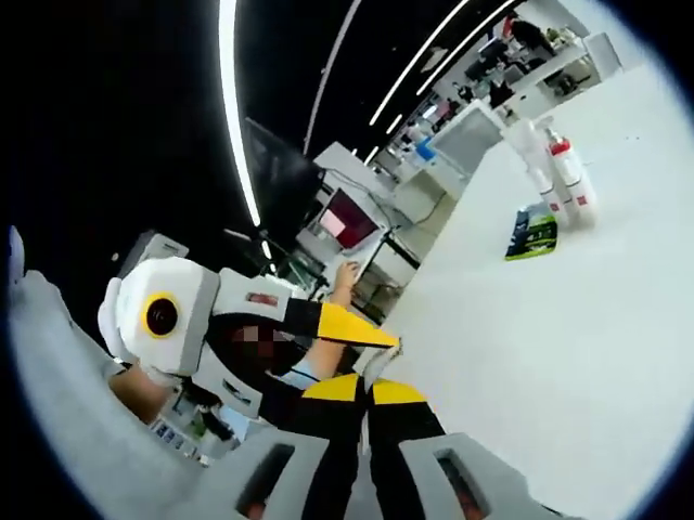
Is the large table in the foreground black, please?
No, it isn't.

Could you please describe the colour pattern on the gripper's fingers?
The gripper's fingers have blocks of yellow and black.

Measured from the camera, is the surface at (242, 228) farther than the dark green packet at (531, 233)? (Y/N)
Y

Straight-line distance, the surface at (270, 406) to the dark green packet at (531, 233)?
Approximately 45.6 cm

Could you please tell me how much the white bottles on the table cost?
I'm afraid I can't tell their price from the photo.

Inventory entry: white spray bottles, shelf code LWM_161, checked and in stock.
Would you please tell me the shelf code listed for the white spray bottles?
The shelf code listed for the white spray bottles is LWM_161.

